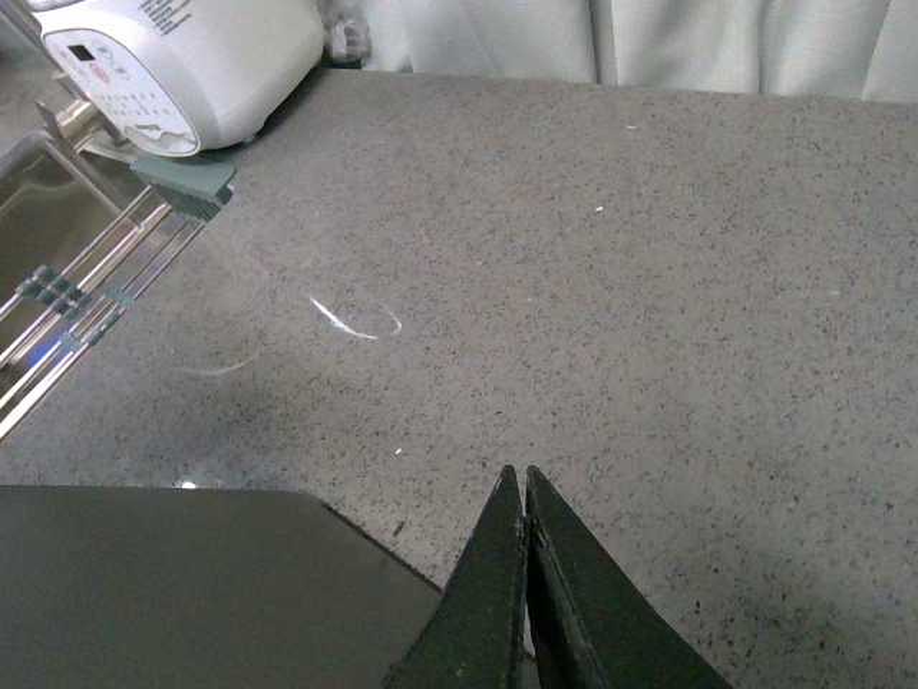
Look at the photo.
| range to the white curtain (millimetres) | 317 |
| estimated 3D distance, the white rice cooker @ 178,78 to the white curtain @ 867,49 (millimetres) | 495 |
